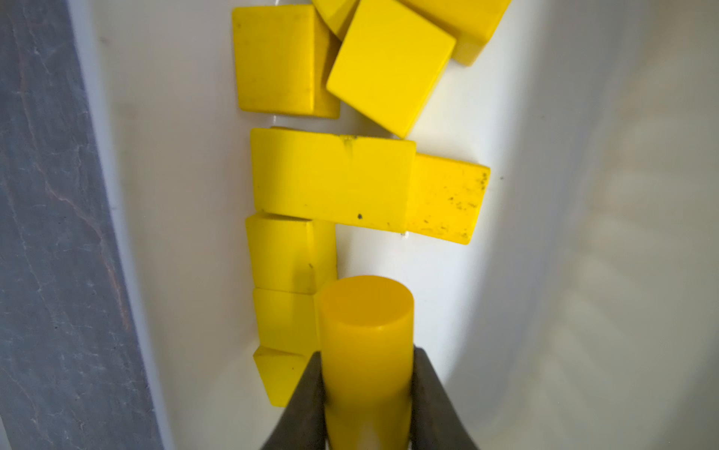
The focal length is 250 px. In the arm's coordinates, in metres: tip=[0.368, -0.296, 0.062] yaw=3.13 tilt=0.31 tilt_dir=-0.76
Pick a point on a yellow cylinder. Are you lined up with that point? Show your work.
Yellow cylinder: pixel (366, 312)
Going straight down, the gripper lands at: (362, 364)
Gap right in the picture ≈ 0.006 m
Gap up in the picture ≈ 0.035 m
Picture right, in the arm's axes = (cos(yaw), sin(yaw)) = (cos(3.13), sin(3.13)) = (-1.000, 0.012)
Picture up, in the arm's axes = (-sin(yaw), cos(yaw)) = (-0.012, -1.000)
Move = gap right × picture right + gap up × picture up = 0.006 × (-1.000, 0.012) + 0.035 × (-0.012, -1.000) = (-0.006, -0.035) m
New position = tip + move = (0.368, -0.296) + (-0.006, -0.035) = (0.362, -0.331) m
Distance to move = √((-0.006)² + (-0.035)²) = 0.036 m
Lined up (within 0.02 m)? 0.036 ≥ 0.02, so no
